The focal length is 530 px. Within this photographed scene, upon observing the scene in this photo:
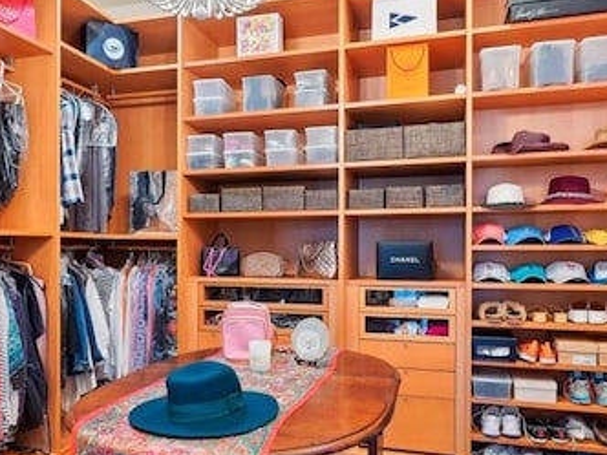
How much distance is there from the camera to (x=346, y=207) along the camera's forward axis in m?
2.75

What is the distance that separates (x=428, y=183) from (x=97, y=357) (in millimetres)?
2012

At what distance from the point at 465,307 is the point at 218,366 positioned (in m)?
1.69

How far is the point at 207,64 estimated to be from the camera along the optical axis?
293 centimetres

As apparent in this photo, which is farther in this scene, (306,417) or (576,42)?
(576,42)

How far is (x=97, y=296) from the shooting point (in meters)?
2.71

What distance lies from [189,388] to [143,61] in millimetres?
2932

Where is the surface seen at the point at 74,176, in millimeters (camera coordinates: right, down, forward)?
(-1176, -257, 2640)

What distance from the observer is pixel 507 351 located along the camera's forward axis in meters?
2.51

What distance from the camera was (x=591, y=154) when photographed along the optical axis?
249cm

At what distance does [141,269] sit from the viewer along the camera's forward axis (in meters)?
2.93

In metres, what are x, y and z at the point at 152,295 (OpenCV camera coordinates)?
(-0.85, 0.38, 2.88)

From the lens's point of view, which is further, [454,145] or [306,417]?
[454,145]

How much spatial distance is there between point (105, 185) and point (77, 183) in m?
0.27

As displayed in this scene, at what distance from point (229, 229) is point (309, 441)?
7.64 feet

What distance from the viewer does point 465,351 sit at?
254 centimetres

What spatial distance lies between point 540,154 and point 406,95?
2.22ft

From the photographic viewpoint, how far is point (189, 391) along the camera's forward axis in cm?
109

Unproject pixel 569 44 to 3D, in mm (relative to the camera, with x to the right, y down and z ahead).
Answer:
(1194, -818, 2573)

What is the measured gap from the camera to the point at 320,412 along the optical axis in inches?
46.9
